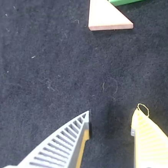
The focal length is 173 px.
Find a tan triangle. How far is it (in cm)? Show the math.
Position in the image: (108, 17)
Edge pixels: (88, 15), (124, 15)
Apparent size = 124 - 88 = 36 px
True size ≈ 3.0 cm
Depth = focal length · true size / apparent size = 173 · 3.0 / 36 = 14.4 cm
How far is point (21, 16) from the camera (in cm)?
17.2
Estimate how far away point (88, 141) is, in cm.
14.8
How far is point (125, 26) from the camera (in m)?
0.142
